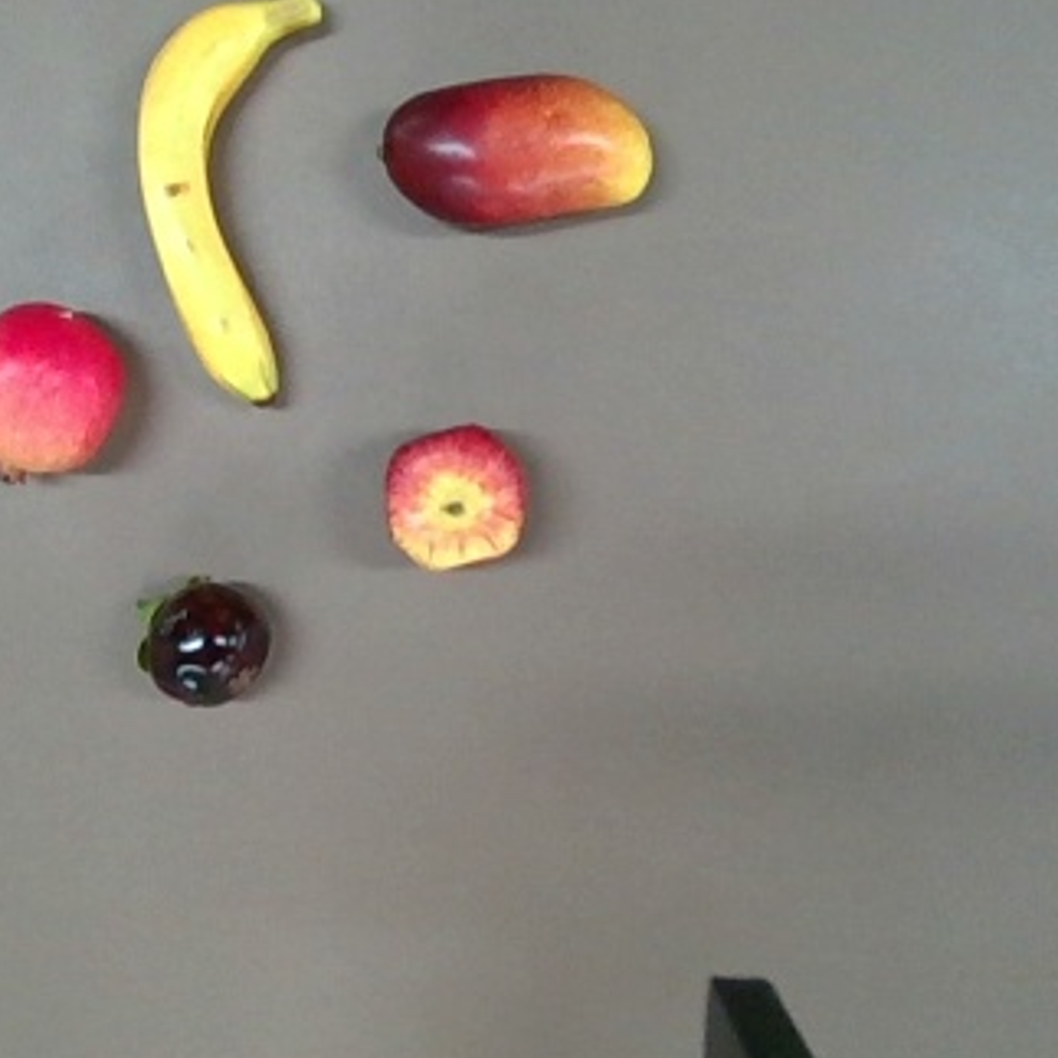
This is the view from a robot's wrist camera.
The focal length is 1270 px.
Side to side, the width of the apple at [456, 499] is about 6 centimeters.
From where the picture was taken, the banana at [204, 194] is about 59 centimeters away.
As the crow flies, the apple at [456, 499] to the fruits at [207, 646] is 14 centimeters.
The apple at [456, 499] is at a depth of 58 centimeters.
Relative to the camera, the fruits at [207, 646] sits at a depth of 61 centimeters.
